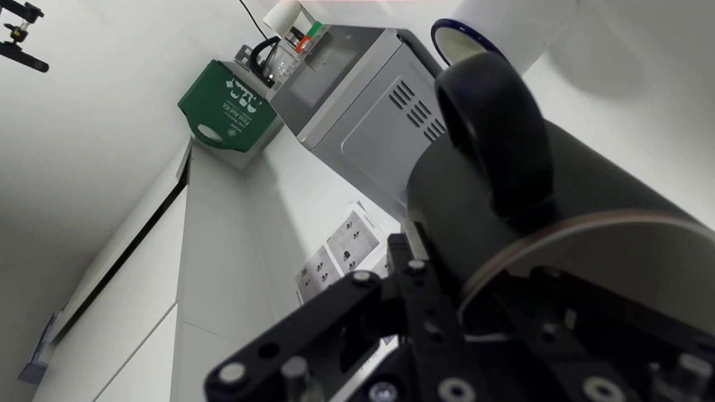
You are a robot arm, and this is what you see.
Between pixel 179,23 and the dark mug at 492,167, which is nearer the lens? dark mug at 492,167
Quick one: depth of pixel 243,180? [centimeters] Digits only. 142.5
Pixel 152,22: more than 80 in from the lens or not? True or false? false
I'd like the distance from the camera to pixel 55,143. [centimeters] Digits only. 124.5
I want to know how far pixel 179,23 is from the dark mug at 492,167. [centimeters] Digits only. 139.3
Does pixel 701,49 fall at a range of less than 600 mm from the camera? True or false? true
